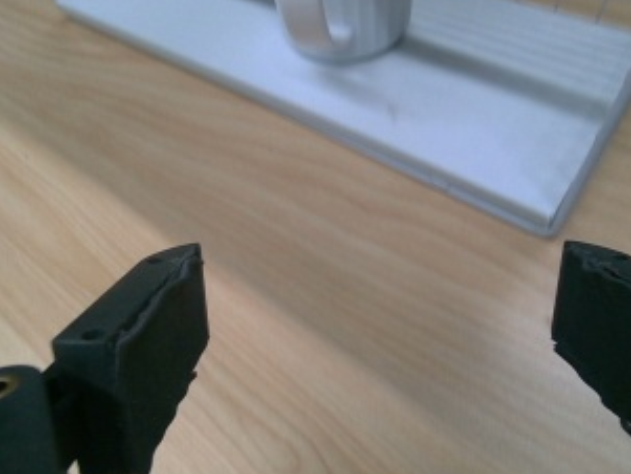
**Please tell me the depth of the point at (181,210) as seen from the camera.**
24.5 cm.

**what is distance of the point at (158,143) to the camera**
27.6 cm.

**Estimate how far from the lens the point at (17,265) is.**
23.9 cm.

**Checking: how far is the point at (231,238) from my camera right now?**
23.1 cm.

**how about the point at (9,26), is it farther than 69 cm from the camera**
No.

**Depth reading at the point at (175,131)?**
28.0 cm.

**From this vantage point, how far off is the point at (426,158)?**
22.3 cm.

